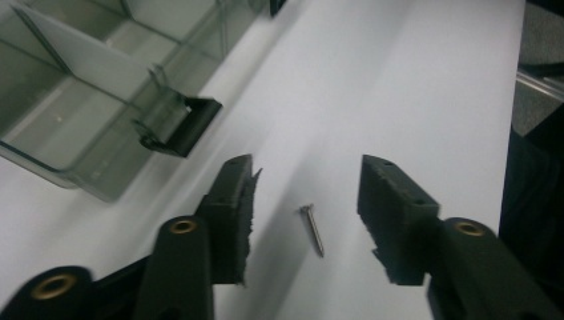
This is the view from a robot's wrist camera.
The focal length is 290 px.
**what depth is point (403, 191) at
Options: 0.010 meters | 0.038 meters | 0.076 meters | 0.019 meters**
0.076 meters

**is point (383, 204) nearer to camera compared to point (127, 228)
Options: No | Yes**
Yes

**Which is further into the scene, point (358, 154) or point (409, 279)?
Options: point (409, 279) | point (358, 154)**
point (358, 154)

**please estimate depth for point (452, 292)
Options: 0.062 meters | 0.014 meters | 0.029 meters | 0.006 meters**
0.062 meters

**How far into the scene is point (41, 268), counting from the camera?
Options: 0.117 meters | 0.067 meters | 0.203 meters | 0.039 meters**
0.117 meters

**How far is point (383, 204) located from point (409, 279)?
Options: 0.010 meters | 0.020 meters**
0.020 meters

